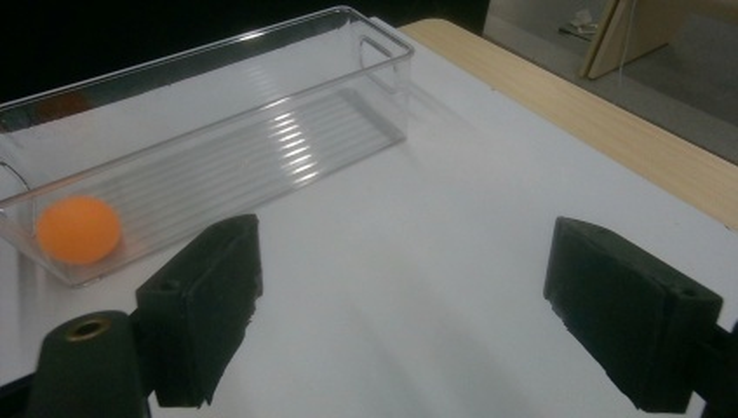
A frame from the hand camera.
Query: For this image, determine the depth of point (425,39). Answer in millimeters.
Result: 458
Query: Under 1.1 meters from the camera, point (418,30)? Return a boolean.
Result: True
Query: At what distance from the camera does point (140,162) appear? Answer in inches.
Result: 7.8
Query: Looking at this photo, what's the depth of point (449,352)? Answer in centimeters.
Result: 19.2
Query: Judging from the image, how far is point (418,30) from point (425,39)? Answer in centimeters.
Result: 2.4
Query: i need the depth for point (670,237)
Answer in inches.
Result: 9.1
